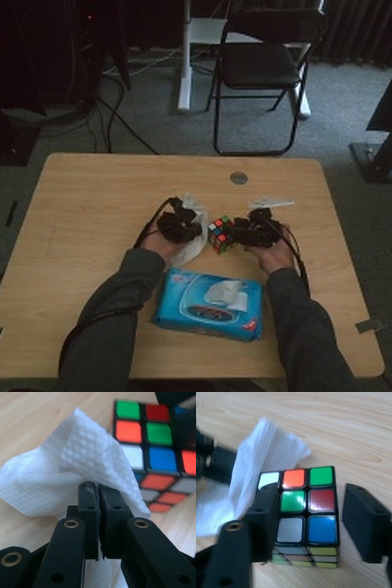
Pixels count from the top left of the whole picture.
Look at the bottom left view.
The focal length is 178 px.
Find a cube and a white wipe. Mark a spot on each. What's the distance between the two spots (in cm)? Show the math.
Cube: at (160, 460), depth ≈ 9.8 cm
White wipe: at (62, 474), depth ≈ 9.0 cm
Offset across the image ≈ 5.4 cm
Depth offset = 9.8 - 9.0 = 0.8 cm
Total distance = √(offset across the image² + depth offset²) = √(5.4² + 0.8²) = 5.5 cm
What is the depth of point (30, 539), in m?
0.133
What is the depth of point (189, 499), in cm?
15.1
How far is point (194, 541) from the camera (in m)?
0.136
